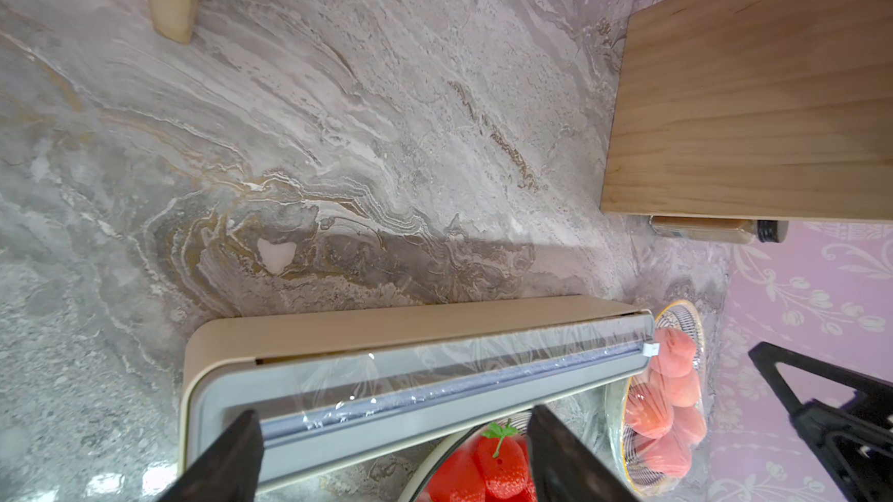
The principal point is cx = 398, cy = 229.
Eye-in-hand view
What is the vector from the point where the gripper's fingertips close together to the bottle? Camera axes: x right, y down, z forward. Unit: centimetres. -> 33.5, -4.8, 27.3
